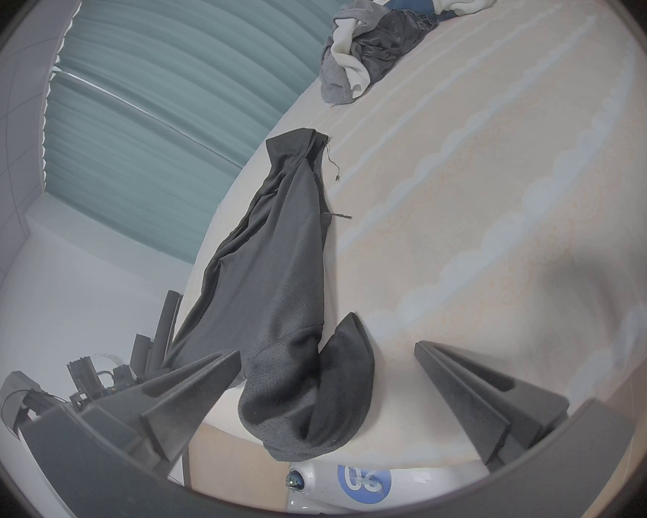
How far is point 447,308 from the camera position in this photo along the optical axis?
84 millimetres

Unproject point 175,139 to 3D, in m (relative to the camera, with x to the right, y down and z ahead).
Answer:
(-1.260, -1.010, 1.193)

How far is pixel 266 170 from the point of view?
52.2 cm

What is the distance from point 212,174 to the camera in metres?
1.53

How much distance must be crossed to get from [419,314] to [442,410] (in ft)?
0.16

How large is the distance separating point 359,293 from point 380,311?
2.1cm

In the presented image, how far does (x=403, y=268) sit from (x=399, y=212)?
0.04 m

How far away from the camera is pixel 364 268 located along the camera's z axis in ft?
0.43

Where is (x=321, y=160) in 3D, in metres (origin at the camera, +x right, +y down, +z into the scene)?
(-0.003, -0.140, 0.255)

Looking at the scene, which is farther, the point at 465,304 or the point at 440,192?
the point at 440,192

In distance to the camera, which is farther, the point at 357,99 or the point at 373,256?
the point at 357,99

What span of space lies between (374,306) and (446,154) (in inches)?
4.68

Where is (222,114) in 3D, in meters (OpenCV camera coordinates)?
(-0.792, -1.130, 1.167)

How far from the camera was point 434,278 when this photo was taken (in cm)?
9.4

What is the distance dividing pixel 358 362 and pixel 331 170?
210 millimetres

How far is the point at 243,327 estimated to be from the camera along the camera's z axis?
23.7cm

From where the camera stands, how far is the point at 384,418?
83 millimetres

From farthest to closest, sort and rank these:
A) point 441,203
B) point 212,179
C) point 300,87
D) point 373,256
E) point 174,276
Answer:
point 174,276 → point 212,179 → point 300,87 → point 373,256 → point 441,203

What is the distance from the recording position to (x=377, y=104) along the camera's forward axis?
212 mm

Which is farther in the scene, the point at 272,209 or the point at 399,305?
the point at 272,209

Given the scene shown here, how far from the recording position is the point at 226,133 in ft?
4.23

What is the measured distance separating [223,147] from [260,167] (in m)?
1.13

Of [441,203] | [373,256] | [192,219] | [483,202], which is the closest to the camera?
[483,202]
